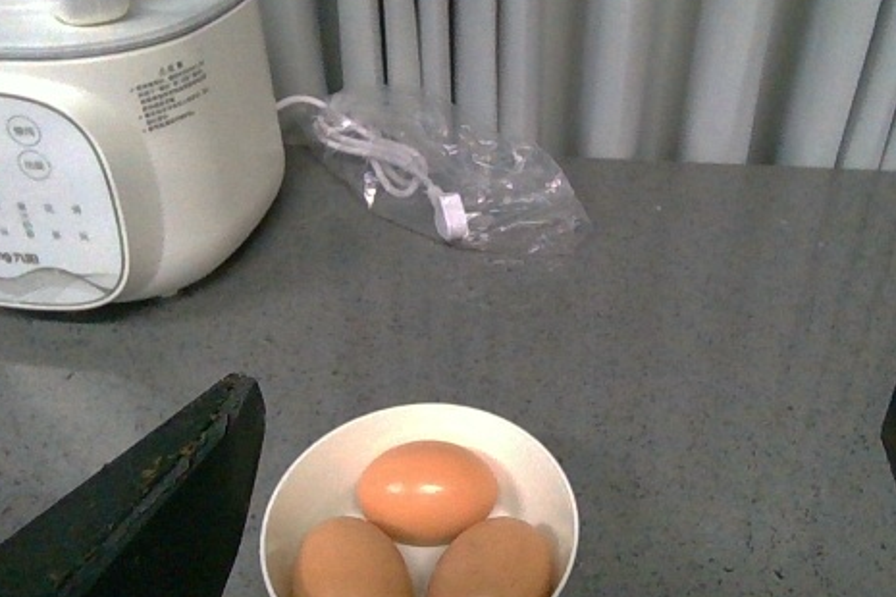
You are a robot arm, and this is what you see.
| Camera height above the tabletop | 28.7 cm. |
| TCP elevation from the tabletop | 21.7 cm. |
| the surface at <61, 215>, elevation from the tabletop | 8.6 cm. |
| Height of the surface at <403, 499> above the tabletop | 3.9 cm. |
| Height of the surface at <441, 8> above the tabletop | 13.0 cm. |
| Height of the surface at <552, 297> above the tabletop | 0.0 cm. |
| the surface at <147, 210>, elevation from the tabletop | 8.2 cm. |
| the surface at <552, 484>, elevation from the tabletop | 4.3 cm. |
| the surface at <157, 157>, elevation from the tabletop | 10.9 cm. |
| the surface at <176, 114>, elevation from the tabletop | 12.8 cm. |
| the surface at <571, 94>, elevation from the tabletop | 4.5 cm. |
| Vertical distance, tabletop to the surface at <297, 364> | 0.0 cm. |
